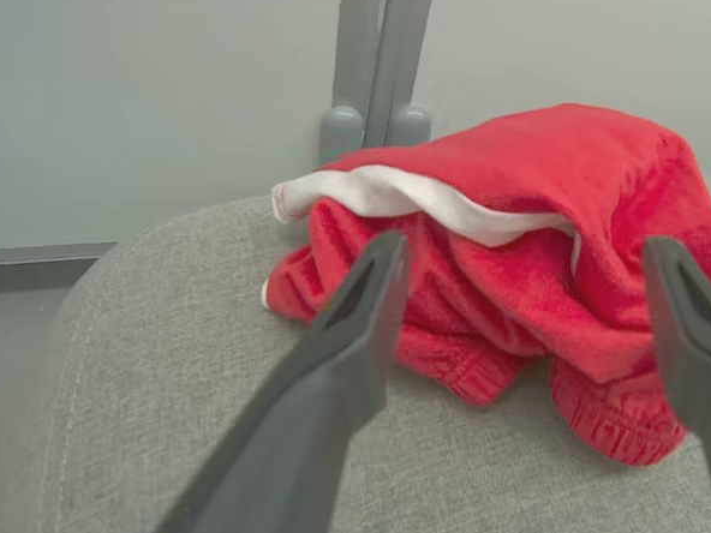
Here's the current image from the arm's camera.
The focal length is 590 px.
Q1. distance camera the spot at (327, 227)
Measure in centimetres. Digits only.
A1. 21

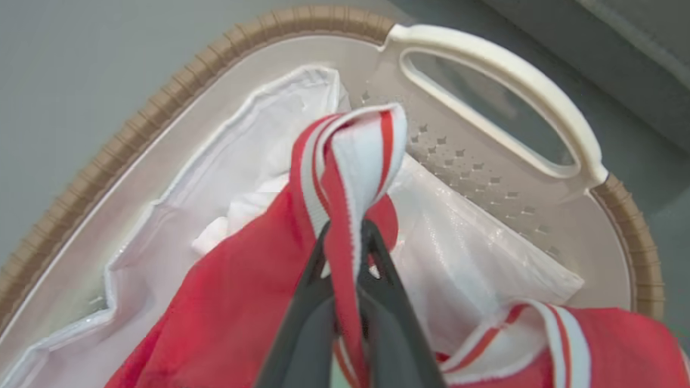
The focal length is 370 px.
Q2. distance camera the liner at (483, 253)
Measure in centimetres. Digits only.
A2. 22

